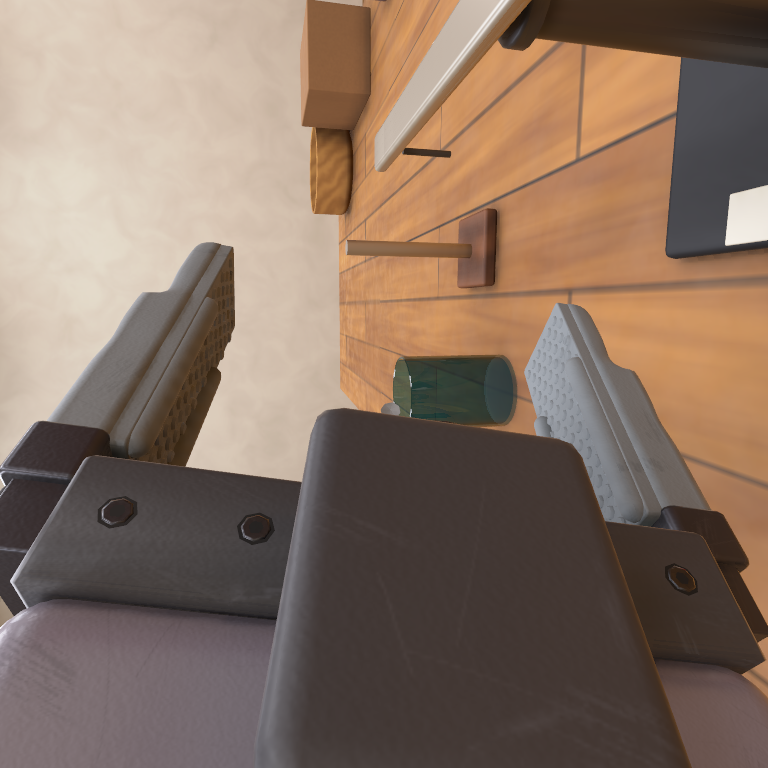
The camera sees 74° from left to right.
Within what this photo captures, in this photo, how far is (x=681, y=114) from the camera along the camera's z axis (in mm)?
281

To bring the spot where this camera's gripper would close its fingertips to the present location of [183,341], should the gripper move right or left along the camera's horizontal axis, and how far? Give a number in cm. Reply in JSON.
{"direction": "left", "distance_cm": 4.5}

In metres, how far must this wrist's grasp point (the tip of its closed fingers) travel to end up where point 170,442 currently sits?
0.08

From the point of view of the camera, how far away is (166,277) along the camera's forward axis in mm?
4936

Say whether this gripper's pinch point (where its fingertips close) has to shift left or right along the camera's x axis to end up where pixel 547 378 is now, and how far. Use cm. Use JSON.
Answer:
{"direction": "right", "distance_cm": 4.5}

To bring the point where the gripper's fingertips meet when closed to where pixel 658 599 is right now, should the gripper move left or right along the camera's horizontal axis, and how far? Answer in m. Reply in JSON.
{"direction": "right", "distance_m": 0.036}

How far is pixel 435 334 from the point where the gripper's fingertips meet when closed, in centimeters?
59.8

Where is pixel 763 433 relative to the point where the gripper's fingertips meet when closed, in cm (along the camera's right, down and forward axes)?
(18.6, 4.6, 9.6)

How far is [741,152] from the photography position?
9.70 inches

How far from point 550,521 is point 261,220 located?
540.4 cm

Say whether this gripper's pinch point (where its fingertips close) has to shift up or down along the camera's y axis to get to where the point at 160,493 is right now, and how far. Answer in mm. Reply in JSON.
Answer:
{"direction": "down", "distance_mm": 36}

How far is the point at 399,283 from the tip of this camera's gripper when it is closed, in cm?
80.5

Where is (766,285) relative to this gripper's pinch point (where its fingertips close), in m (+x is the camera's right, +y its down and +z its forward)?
(0.185, -0.027, 0.092)

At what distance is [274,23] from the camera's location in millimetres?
4821

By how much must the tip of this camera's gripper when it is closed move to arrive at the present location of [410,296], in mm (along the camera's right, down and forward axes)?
(43, -129, 717)

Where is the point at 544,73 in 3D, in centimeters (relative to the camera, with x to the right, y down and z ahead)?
(13.8, -26.8, 43.8)

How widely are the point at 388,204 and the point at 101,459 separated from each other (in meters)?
1.01

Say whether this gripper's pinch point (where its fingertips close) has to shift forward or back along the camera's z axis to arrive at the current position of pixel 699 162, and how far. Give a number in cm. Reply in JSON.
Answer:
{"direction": "forward", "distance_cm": 11.4}

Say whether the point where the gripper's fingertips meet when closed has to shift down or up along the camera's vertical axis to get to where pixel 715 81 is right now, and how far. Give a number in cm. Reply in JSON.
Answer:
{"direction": "up", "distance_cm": 13.3}
